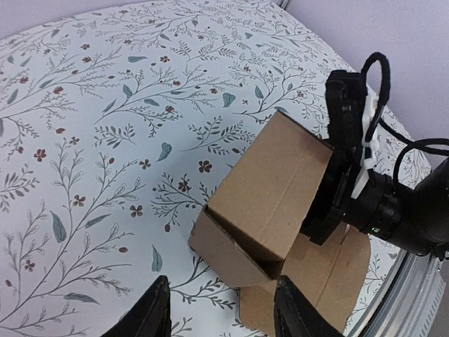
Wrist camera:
Input: Are my finger tips less than 10 cm off from the box at x=245, y=232?
Output: Yes
